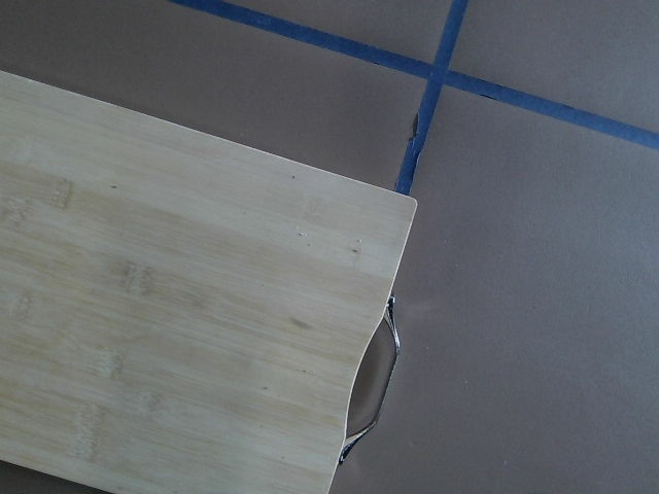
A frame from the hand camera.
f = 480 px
Give me the depth of the point at (476, 143). Report lengths in inches.
Answer: 13in
In the actual world, the point at (470, 357) is how far from the point at (373, 124), in inches?
Answer: 7in
I need to know if the point at (470, 357) is closer than 30in to the camera.
Answer: yes
If I'm looking through this camera, how far away is the point at (200, 273), in inches?
Answer: 12in
